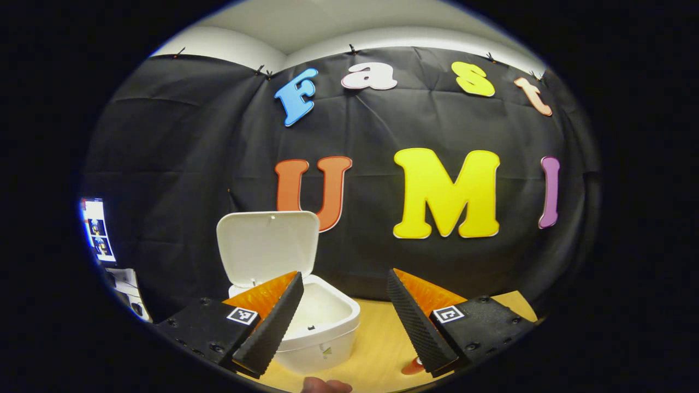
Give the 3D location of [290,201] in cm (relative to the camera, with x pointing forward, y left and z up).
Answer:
(59.9, 20.7, -0.6)

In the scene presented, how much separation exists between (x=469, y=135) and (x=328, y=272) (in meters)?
0.694

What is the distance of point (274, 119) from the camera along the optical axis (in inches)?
26.20

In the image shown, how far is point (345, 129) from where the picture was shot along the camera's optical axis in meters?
0.556

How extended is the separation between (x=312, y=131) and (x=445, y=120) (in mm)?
471

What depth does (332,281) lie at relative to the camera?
0.552 meters

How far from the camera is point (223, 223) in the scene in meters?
0.232

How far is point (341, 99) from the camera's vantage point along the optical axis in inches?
22.41

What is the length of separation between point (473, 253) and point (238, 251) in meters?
0.593

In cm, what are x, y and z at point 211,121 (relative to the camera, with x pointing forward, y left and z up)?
(54.9, 64.3, 42.2)

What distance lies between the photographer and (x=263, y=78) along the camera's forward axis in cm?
70.7

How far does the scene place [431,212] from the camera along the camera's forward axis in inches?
17.71

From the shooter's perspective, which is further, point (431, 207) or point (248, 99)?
point (248, 99)

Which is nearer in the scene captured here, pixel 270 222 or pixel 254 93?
pixel 270 222

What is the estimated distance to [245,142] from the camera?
0.683 metres

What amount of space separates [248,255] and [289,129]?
1.900ft

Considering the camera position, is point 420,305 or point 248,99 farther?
point 248,99
